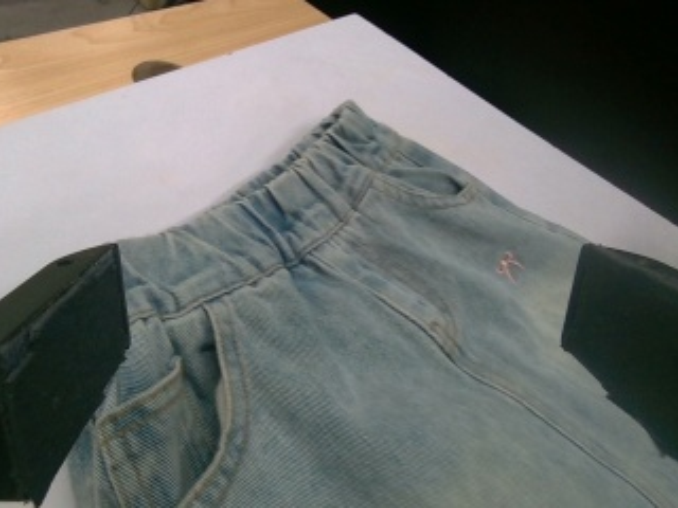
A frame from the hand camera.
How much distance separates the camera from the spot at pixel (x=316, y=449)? About 0.17 m.
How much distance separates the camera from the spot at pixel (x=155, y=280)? About 0.18 m.
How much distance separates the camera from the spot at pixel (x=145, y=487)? About 0.15 m.
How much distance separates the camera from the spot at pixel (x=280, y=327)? About 0.19 m.
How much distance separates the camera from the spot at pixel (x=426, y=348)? About 0.22 m.
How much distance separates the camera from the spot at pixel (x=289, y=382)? About 0.18 m.
